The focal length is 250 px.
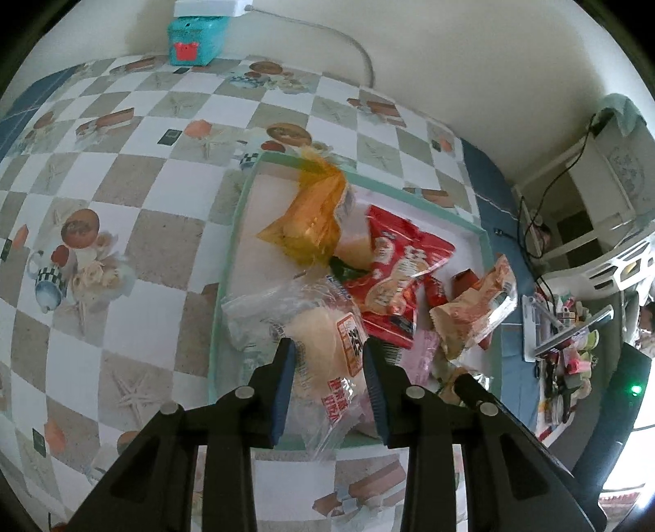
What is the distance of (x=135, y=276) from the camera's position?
15.6 centimetres

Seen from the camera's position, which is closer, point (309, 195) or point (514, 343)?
point (309, 195)

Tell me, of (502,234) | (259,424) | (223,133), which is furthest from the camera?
(502,234)

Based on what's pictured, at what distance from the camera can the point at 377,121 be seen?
31.7 centimetres

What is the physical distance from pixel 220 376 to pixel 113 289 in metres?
0.113

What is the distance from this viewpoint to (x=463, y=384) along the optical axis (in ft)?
0.513

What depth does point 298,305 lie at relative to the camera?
5.24 inches

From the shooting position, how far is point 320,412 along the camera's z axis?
116 millimetres

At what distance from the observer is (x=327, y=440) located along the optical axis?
115 millimetres

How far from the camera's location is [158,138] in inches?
7.49

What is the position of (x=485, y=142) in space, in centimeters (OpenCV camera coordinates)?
(35.7, -31.3, 41.9)

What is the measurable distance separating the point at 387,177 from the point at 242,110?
0.195 m

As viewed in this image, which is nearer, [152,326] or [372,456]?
[152,326]

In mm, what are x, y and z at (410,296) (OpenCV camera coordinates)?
(59, 11, 171)

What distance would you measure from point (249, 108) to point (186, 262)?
0.205 meters

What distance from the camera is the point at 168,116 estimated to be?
0.200 metres

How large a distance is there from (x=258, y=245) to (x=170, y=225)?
0.261 feet

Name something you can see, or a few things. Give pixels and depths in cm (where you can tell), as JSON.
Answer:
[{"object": "mint-rimmed white tray", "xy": [233, 255], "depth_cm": 18.7}, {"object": "pale round bun", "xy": [319, 339], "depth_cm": 11.8}, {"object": "orange bag", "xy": [310, 216], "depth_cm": 17.2}, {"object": "teal box", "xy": [196, 37]}]
